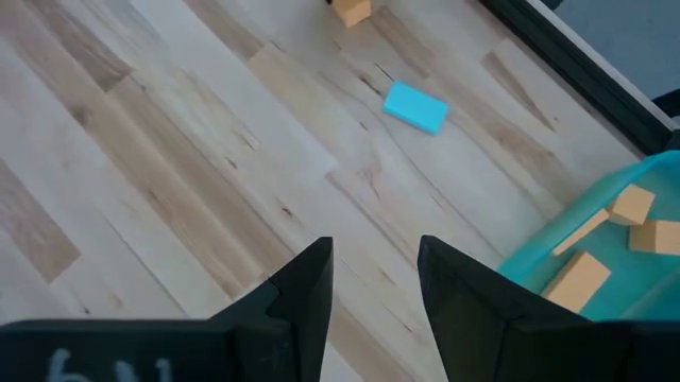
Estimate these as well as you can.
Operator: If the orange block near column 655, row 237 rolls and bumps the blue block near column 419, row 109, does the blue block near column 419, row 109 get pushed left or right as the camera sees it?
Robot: left
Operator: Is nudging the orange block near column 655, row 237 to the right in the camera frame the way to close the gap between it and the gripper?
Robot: no
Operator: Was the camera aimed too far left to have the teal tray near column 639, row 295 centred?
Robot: yes
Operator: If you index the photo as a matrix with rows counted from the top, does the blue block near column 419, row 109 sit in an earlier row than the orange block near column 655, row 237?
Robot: yes
